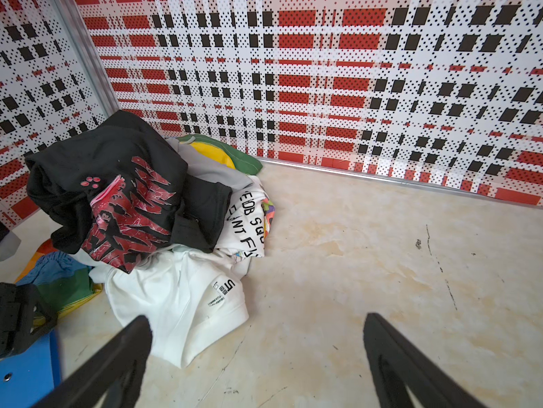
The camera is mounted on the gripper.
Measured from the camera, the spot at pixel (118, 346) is 78 millimeters away.
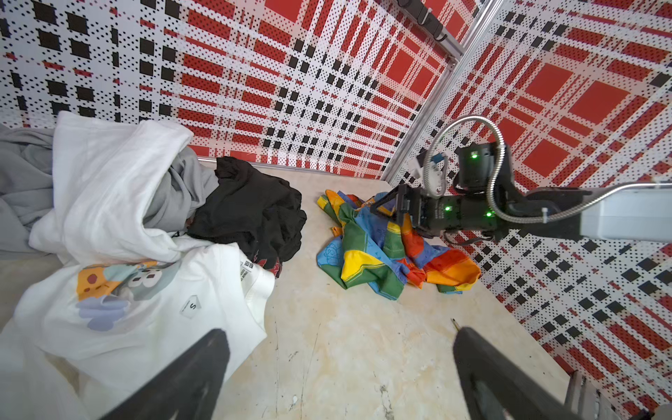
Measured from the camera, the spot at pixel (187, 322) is 238 millimeters away.
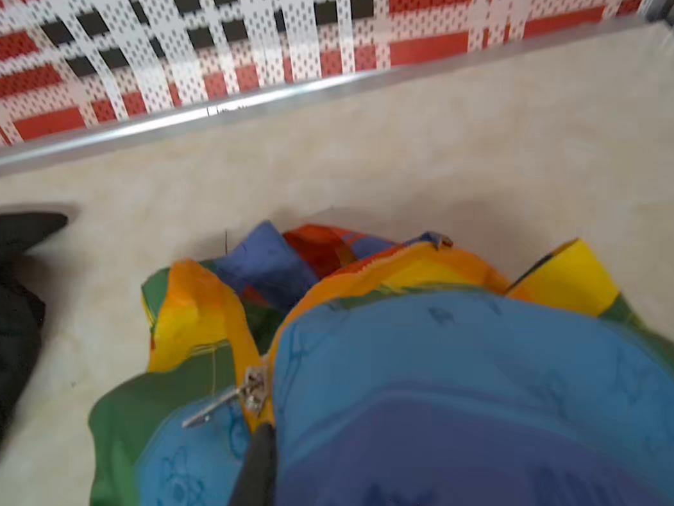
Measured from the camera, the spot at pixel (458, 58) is 380 millimeters away.
